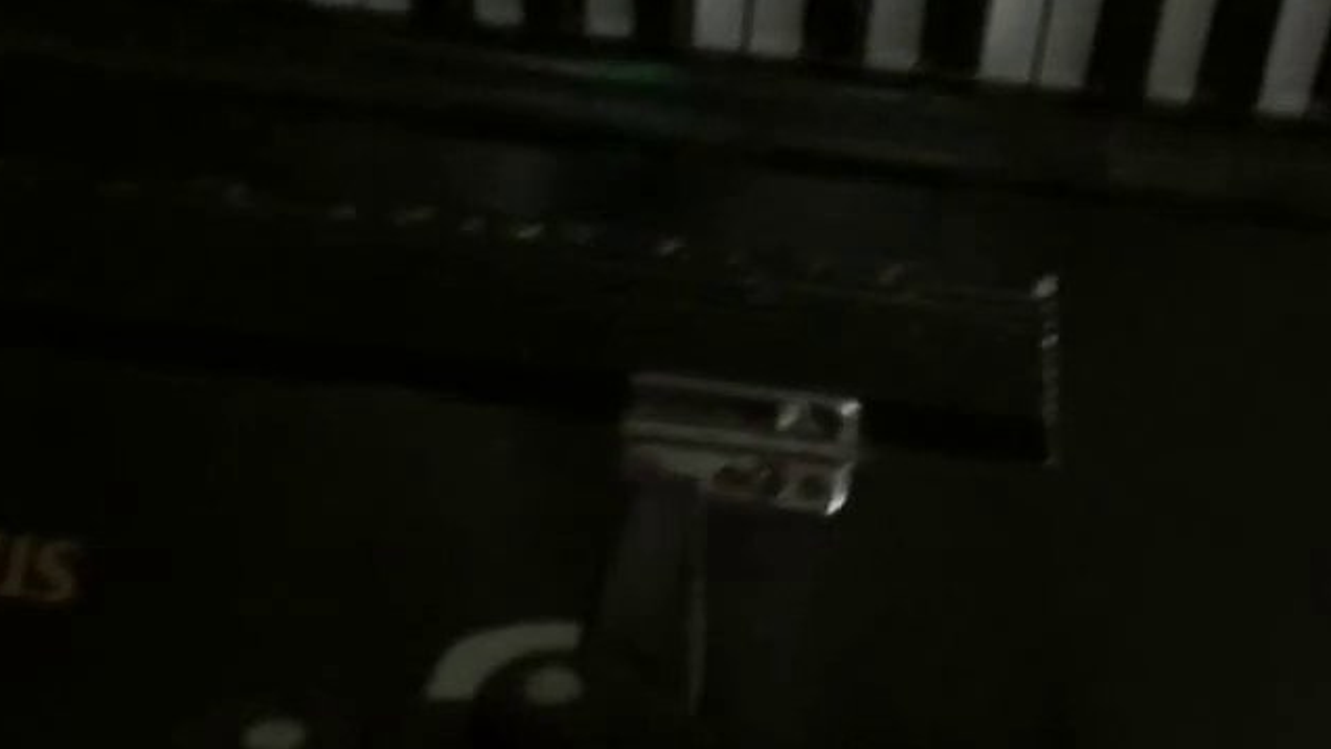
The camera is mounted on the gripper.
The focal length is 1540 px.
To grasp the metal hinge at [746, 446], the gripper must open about 0.9 inches.
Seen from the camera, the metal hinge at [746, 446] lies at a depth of 11.5 inches.
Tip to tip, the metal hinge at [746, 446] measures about 1.8 inches.
